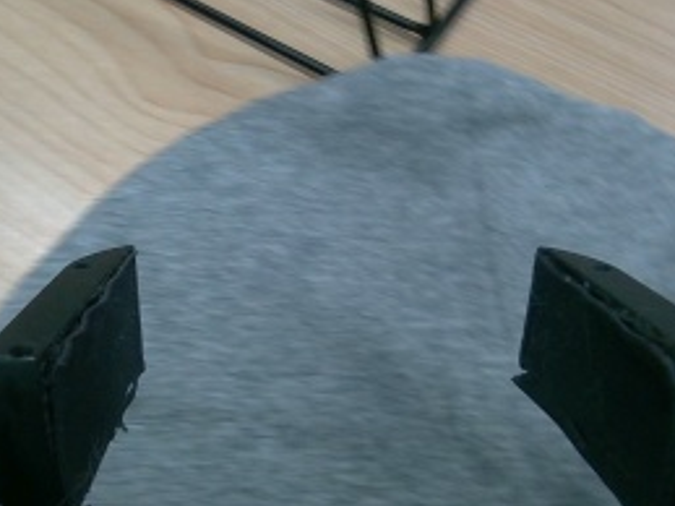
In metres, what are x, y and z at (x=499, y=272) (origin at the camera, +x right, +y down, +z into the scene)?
(0.041, 0.005, 0.149)

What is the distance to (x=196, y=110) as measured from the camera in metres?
0.17

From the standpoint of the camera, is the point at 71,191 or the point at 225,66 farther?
the point at 225,66

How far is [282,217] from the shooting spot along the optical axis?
0.485 ft

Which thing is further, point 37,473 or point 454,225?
point 454,225

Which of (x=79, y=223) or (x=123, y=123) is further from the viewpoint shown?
(x=123, y=123)

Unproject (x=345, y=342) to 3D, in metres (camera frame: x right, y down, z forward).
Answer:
(0.002, 0.021, 0.137)

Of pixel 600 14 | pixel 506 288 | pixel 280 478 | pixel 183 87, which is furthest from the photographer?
pixel 600 14

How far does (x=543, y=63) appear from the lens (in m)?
0.19

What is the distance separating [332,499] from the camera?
0.398 feet

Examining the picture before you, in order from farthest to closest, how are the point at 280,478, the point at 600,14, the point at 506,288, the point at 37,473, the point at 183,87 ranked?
1. the point at 600,14
2. the point at 183,87
3. the point at 506,288
4. the point at 280,478
5. the point at 37,473

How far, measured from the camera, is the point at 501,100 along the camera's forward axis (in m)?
0.16

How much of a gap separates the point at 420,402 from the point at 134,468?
0.07 m

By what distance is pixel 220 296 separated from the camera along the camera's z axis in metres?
0.14

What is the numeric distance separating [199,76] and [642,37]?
0.15 m

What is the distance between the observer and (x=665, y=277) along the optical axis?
15.2cm

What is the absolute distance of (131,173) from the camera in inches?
5.73

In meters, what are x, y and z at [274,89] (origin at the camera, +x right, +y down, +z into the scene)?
(-0.020, -0.050, 0.173)

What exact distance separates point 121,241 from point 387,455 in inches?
3.18

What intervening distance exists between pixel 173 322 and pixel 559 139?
11.7 centimetres

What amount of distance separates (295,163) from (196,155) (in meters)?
0.03

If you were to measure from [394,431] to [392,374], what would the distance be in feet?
0.04

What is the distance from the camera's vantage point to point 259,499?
119 millimetres
